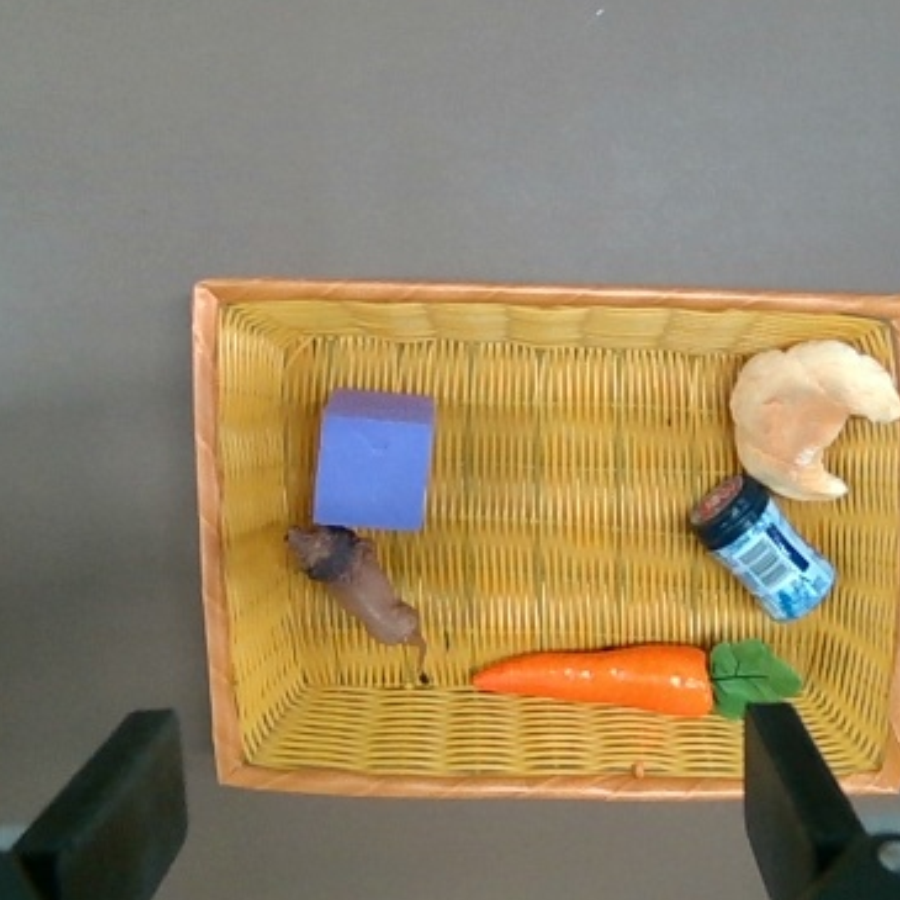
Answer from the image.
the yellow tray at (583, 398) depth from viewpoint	575 mm.
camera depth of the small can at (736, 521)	542 mm.
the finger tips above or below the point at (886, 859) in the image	Above.
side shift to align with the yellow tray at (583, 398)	Right by 46 mm.
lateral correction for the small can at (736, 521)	Right.
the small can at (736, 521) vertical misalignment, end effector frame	Down by 69 mm.
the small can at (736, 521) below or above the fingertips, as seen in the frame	Above.
